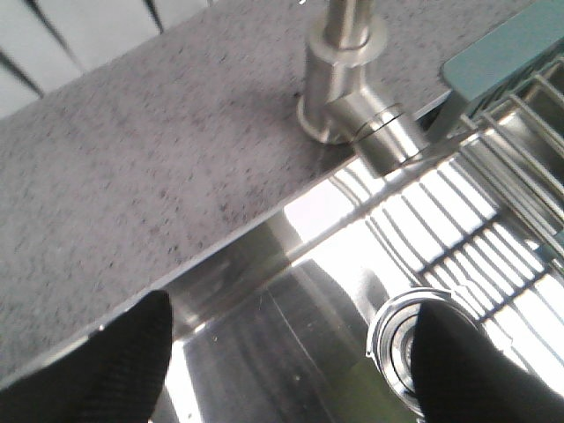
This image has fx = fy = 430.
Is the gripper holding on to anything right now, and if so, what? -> Nothing that I can see
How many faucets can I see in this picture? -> There is one faucet.
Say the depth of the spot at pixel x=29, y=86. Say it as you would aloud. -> thirty-four centimetres
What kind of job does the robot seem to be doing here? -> Unclear, something at a sink
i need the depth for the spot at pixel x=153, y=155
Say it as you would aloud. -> thirty-two centimetres
